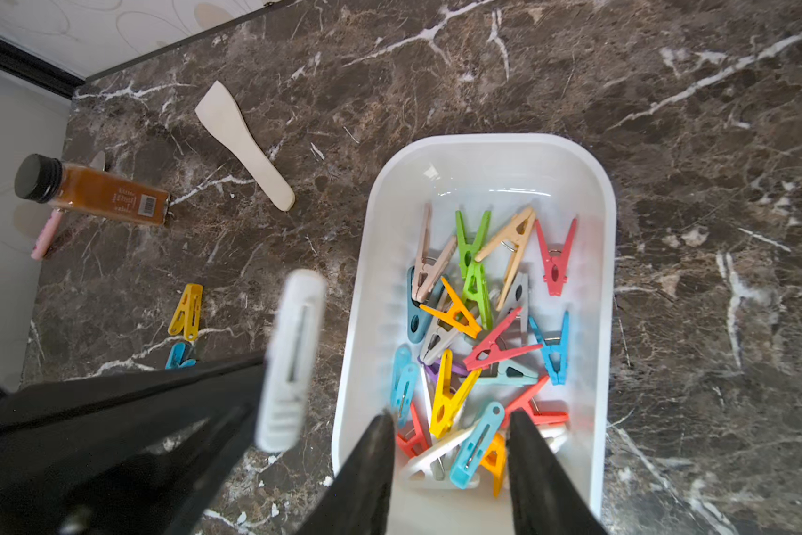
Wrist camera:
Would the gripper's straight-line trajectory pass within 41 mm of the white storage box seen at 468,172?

yep

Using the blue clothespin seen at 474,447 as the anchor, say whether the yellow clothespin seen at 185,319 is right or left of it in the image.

left

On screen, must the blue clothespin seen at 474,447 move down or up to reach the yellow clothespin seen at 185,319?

up

